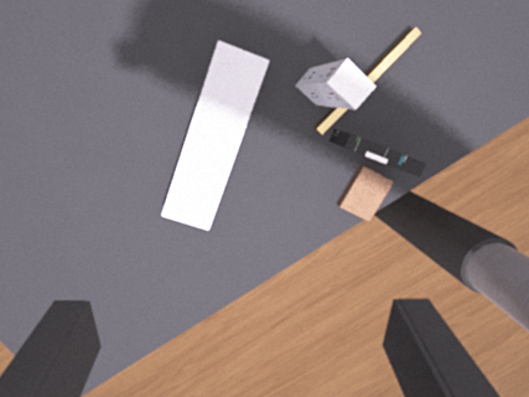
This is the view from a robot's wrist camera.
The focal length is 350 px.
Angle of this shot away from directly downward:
19 degrees
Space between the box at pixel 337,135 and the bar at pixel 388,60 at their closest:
12mm
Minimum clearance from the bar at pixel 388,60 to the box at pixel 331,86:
17mm
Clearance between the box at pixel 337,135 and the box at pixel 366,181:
13mm
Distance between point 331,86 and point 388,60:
157mm
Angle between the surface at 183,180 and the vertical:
90 degrees
